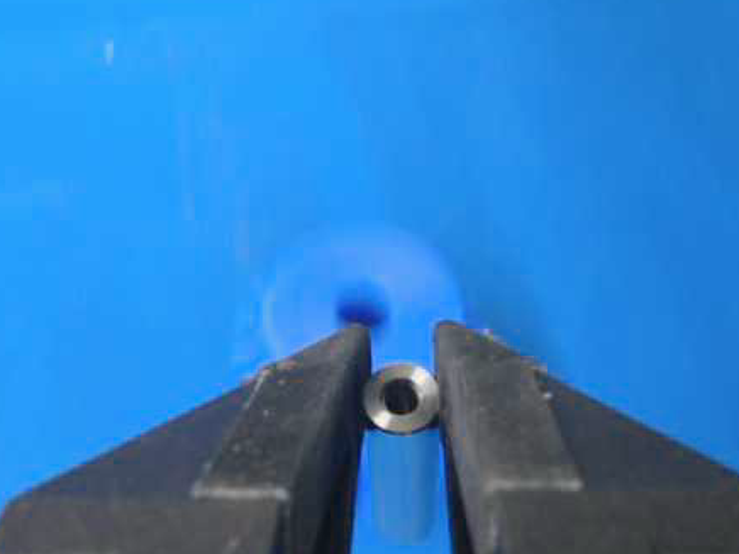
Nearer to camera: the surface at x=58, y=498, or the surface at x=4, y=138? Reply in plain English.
the surface at x=58, y=498
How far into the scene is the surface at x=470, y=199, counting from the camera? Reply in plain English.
Its depth is about 0.359 meters.
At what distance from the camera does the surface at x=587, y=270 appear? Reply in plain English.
It's roughly 0.341 meters from the lens.
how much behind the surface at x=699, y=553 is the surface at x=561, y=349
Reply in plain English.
It's 0.238 meters farther away.
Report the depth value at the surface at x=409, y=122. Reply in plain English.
The camera is 0.381 meters from the surface at x=409, y=122.
